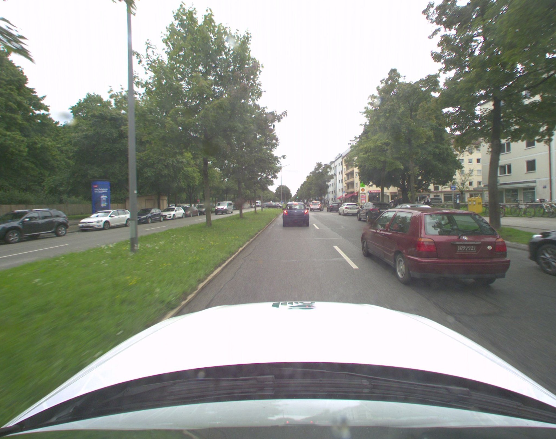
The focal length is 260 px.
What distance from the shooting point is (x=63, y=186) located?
29.4 metres

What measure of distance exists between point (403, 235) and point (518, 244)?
5.33 ft

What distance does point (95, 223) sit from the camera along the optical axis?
19.4 metres

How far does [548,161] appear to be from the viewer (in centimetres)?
2805

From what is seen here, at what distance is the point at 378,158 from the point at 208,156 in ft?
55.3

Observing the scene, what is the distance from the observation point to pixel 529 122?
11.8 m

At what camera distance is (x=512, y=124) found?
11.0 metres

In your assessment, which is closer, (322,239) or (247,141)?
(322,239)

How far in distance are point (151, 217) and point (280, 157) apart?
14.6 metres

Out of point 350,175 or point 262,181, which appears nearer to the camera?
point 262,181

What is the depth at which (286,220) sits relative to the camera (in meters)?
16.0

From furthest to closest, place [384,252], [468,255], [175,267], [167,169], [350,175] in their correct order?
[350,175] → [167,169] → [384,252] → [175,267] → [468,255]

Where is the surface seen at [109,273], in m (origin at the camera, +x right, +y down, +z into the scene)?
(-3.10, 0.97, 5.10)

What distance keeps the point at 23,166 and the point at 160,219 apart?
35.8 feet

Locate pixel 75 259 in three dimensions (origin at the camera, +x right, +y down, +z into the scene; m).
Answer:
(-5.01, 0.95, 6.90)

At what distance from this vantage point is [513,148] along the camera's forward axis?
32.3 m

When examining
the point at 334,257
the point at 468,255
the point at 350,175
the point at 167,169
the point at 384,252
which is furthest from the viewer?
the point at 350,175

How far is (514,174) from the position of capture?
32553mm

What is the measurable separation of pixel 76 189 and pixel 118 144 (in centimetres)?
749

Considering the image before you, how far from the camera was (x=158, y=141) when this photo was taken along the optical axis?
10.1 m

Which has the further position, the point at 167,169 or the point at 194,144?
the point at 167,169

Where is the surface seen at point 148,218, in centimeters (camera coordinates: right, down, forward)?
(-1211, -10, 2554)

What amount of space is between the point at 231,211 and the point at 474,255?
39.5 meters
